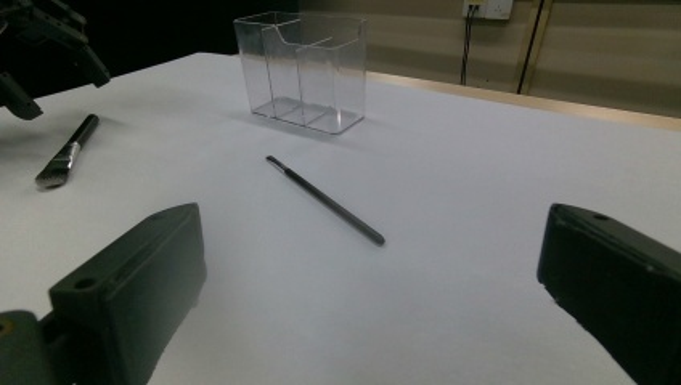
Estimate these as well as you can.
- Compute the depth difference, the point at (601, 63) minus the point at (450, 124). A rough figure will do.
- roughly 0.83m
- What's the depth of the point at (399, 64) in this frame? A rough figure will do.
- roughly 1.57m
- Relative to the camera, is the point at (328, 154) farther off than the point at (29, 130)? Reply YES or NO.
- NO
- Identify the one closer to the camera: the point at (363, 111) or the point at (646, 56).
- the point at (363, 111)
